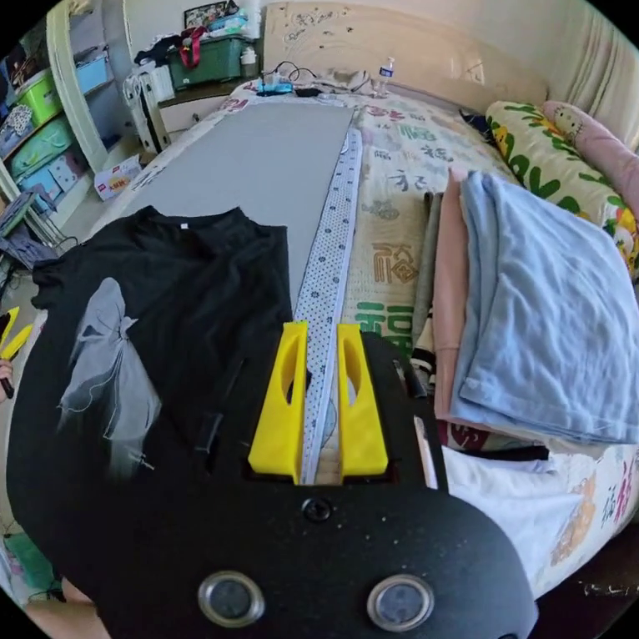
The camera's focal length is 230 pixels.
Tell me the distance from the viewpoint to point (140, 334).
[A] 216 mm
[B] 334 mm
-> B
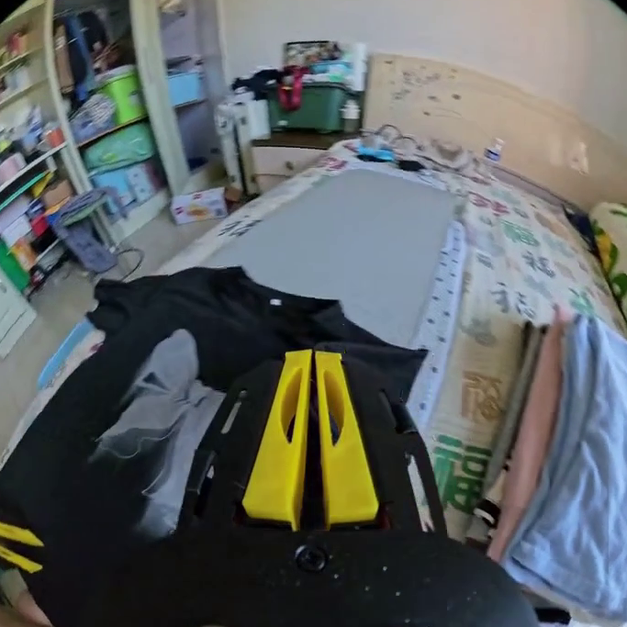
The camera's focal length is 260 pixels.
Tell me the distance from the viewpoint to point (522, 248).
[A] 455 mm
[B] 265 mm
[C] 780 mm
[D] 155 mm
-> C
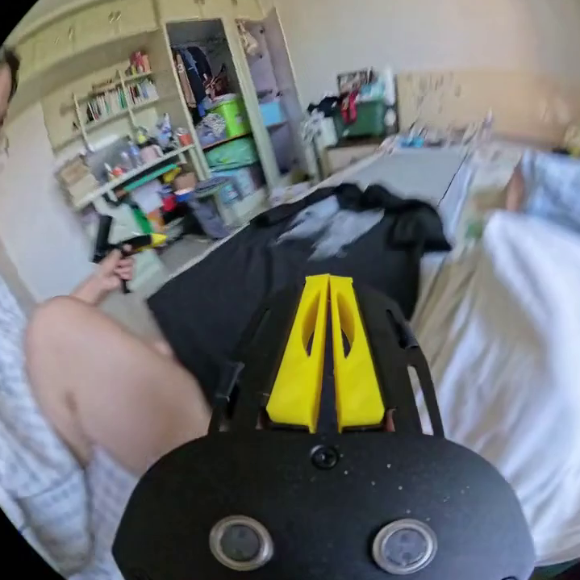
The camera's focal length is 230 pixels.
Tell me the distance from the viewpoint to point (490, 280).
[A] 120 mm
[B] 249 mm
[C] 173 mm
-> B
